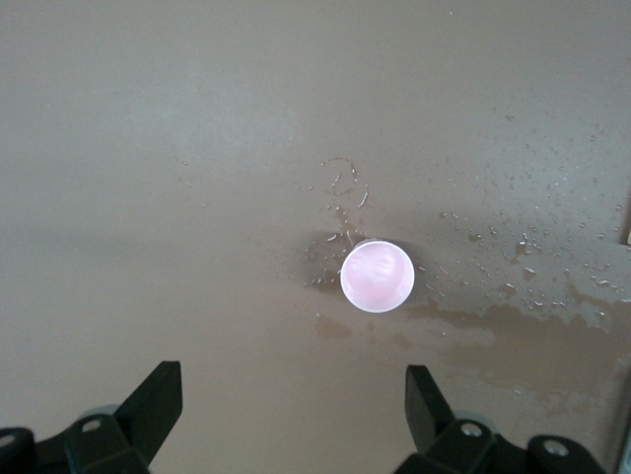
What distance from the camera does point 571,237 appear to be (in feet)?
1.524

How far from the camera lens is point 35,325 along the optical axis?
20.45 inches

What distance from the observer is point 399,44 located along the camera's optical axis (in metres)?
0.436

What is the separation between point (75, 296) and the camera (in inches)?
20.05

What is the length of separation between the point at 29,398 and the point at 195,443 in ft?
0.806

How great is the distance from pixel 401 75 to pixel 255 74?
0.171 metres

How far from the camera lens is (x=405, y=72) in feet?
1.446

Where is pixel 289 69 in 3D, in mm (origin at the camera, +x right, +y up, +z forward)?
(-34, 201, 446)

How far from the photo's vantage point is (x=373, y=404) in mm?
518

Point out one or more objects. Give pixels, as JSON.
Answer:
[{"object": "cup", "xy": [378, 276]}]

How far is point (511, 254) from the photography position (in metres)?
0.472

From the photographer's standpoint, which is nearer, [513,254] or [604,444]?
[513,254]

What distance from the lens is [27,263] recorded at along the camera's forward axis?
504mm

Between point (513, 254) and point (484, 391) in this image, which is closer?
point (513, 254)

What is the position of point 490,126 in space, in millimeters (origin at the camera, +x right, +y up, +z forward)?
(202, 134, 447)

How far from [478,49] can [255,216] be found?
1.066 feet

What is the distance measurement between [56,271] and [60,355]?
12.2 cm

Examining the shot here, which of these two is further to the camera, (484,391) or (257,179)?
(484,391)
